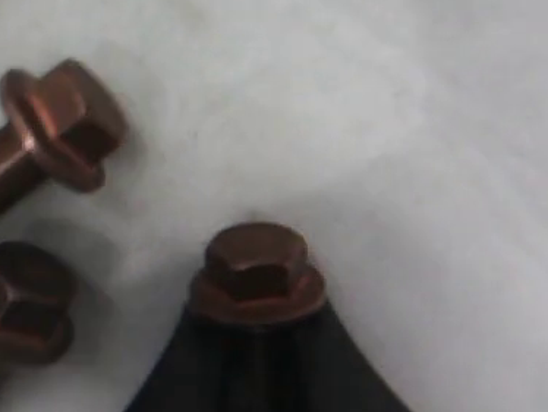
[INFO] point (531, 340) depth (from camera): 5.3 inches
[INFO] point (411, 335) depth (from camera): 5.1 inches
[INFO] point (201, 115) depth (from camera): 4.3 inches
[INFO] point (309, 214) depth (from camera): 4.7 inches
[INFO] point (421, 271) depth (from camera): 4.9 inches
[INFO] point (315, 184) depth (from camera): 4.6 inches
